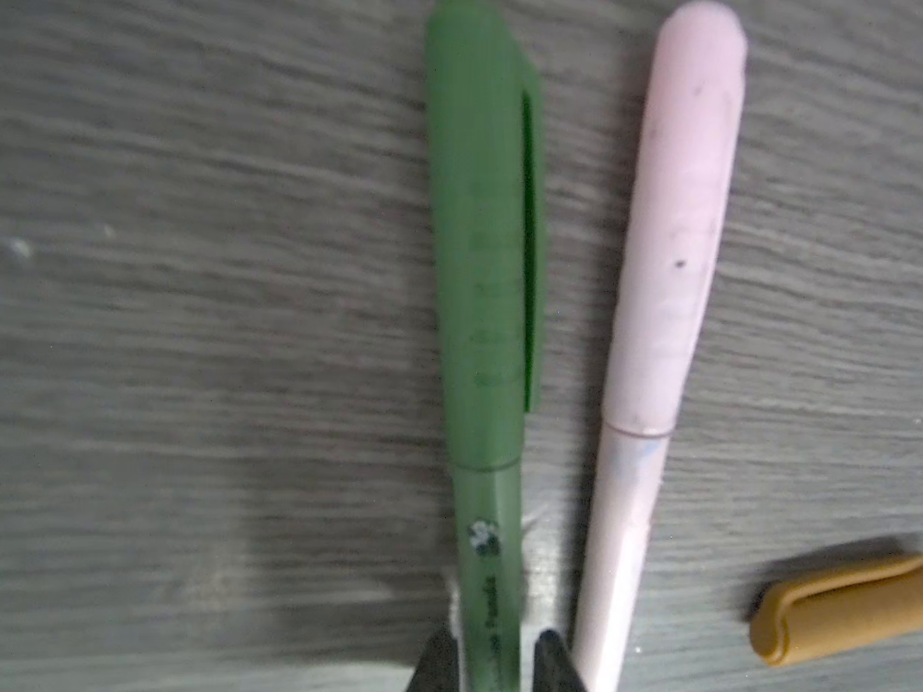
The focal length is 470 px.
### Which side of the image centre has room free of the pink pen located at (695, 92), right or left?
Left.

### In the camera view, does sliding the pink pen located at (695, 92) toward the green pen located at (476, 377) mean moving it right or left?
Left.

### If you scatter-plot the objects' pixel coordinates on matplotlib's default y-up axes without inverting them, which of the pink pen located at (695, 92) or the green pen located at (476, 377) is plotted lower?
The pink pen.

